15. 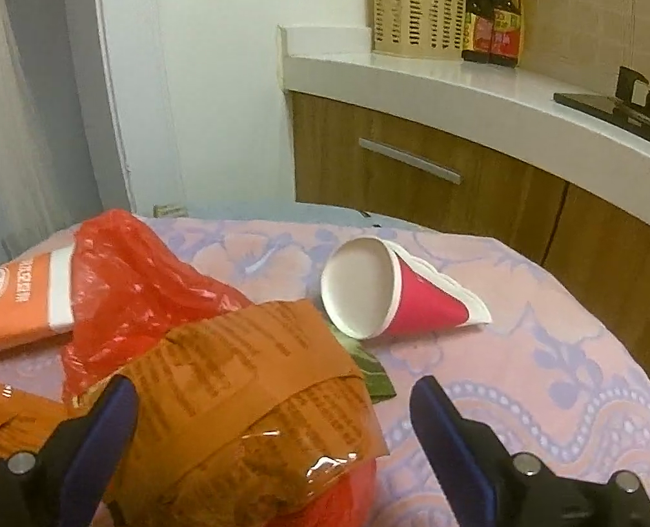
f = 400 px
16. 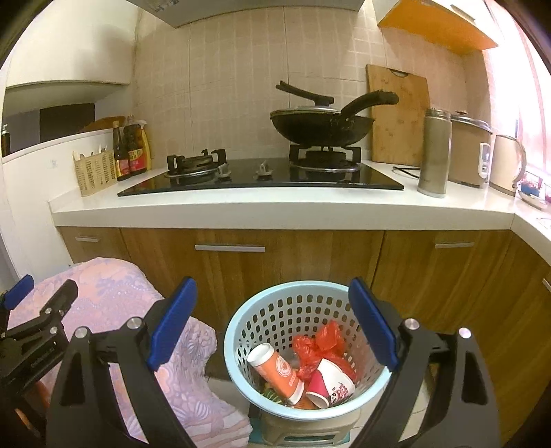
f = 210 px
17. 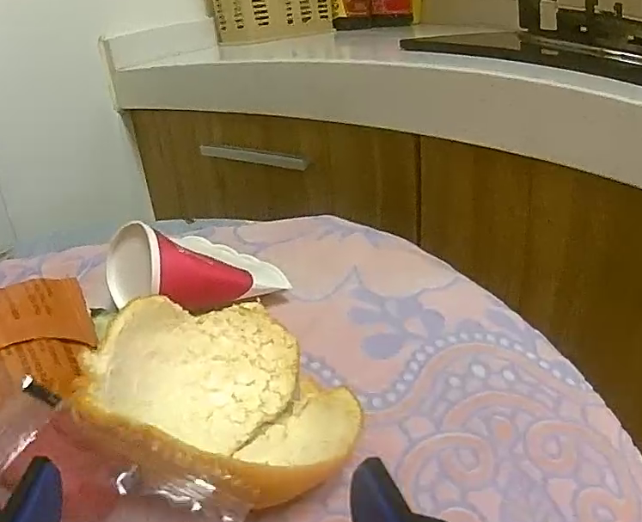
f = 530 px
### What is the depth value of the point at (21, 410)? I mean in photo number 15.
About 5.9 in

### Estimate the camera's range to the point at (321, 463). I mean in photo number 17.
About 6.3 in

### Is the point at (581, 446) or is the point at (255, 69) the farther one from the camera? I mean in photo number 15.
The point at (255, 69)

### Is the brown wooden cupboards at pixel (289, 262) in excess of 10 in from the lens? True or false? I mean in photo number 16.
True

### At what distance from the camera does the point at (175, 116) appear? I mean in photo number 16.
About 32.6 in

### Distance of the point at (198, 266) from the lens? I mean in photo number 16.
About 17.3 in

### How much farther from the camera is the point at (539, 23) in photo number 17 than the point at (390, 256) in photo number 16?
6.8 in

